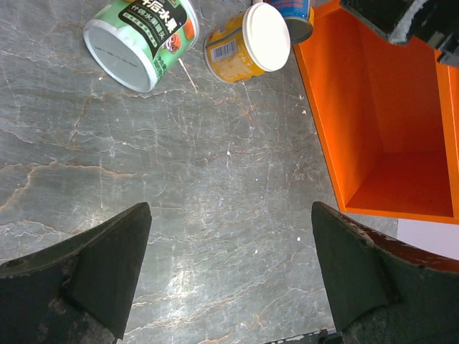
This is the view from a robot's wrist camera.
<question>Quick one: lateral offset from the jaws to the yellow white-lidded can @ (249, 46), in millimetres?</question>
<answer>19 millimetres to the right</answer>
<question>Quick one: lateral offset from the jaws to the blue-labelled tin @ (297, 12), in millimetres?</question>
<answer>82 millimetres to the right</answer>
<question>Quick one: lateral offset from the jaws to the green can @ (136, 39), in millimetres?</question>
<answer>66 millimetres to the left</answer>
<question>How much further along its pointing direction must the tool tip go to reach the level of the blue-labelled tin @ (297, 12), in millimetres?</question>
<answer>284 millimetres</answer>
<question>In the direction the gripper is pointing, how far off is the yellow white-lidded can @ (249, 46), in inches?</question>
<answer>7.3 inches</answer>
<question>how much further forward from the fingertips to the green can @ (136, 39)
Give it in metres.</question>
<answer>0.120 metres</answer>
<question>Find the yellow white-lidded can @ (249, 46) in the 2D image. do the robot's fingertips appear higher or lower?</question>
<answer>lower</answer>
